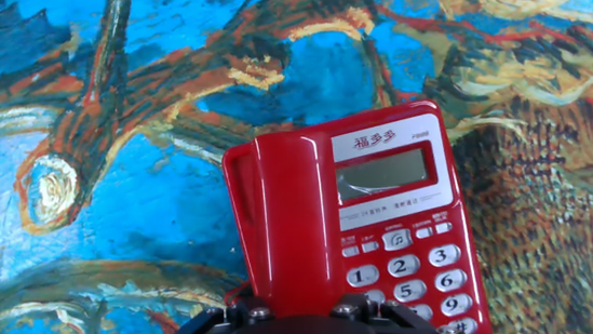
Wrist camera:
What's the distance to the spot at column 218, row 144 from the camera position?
0.408 metres
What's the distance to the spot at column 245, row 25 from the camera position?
0.417 metres
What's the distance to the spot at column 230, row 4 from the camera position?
0.420 metres
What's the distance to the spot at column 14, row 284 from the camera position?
0.406 metres
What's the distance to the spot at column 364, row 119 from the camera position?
0.341 metres
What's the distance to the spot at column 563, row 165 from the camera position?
0.387 metres
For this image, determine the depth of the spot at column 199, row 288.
0.396 metres
